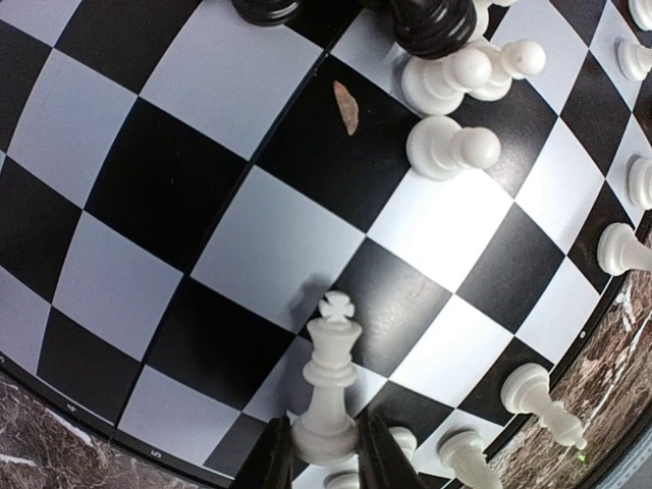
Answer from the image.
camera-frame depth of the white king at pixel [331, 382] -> 8.3 cm.
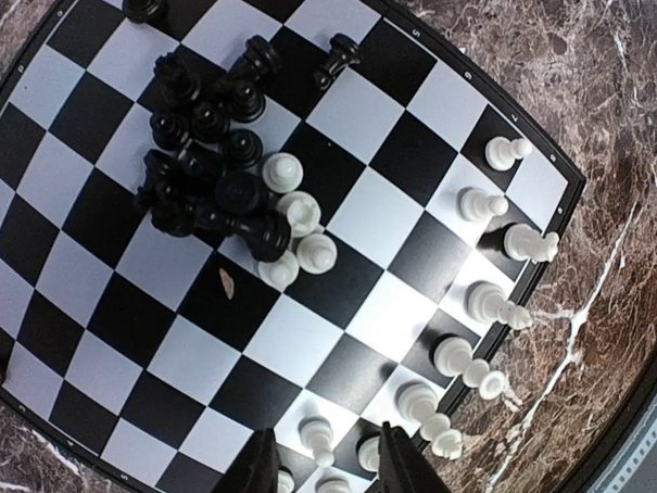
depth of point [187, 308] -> 14.5 cm.
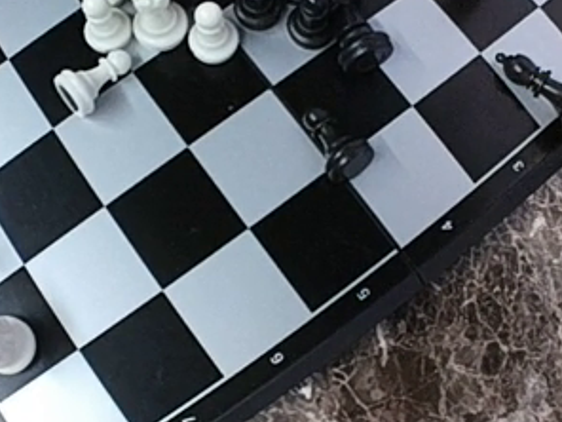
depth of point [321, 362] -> 18.9 cm.
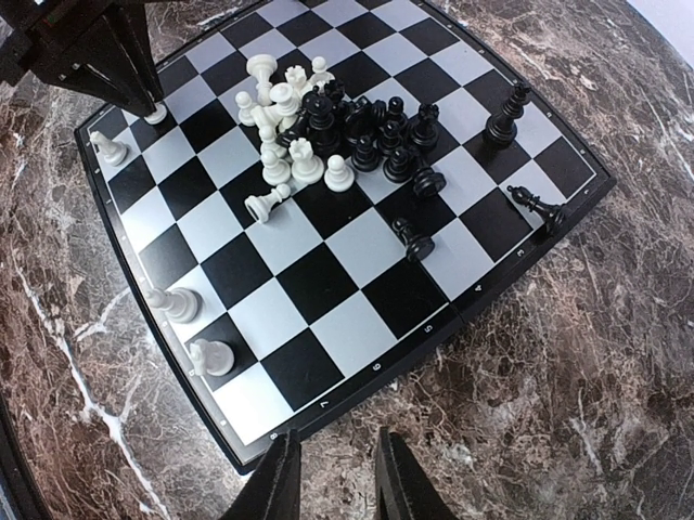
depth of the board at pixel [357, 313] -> 18.3 cm.
